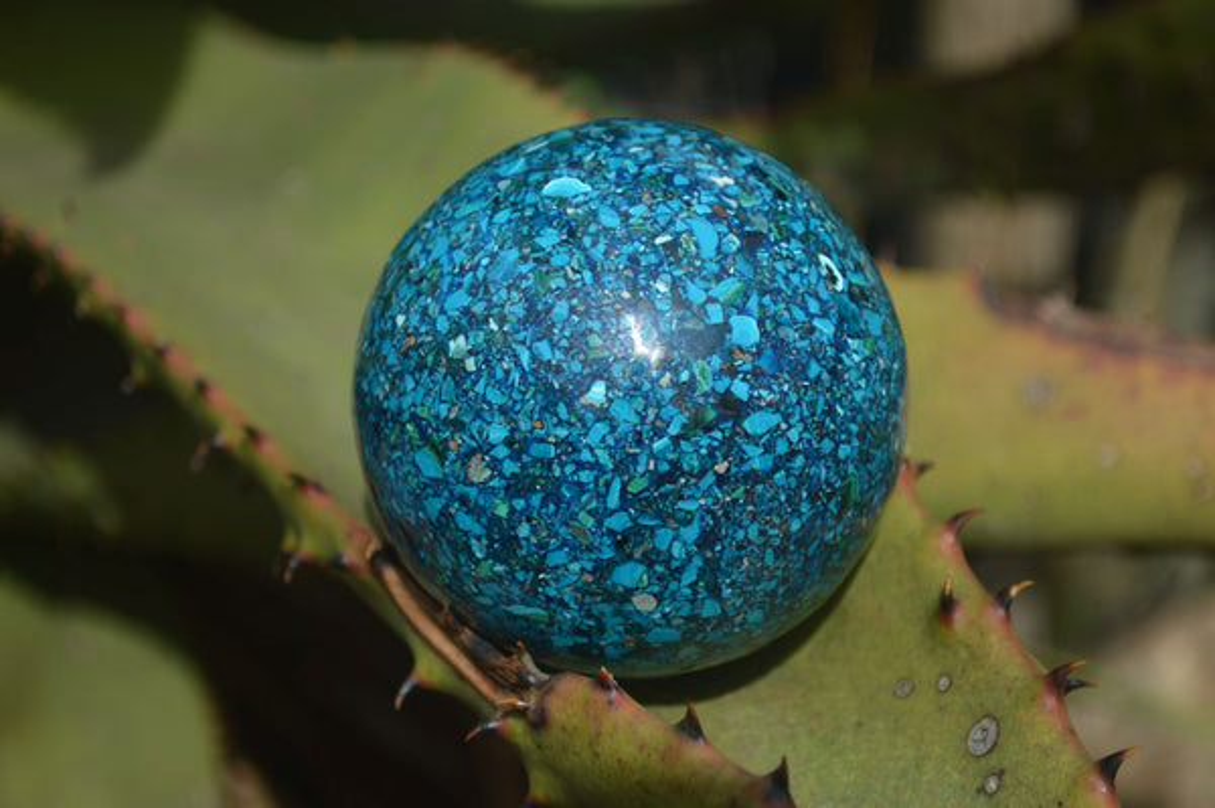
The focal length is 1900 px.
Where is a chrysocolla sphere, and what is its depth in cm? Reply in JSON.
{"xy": [630, 399], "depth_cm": 20.1}
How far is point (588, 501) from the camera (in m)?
0.202
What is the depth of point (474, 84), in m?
0.287
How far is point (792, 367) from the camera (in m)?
0.205
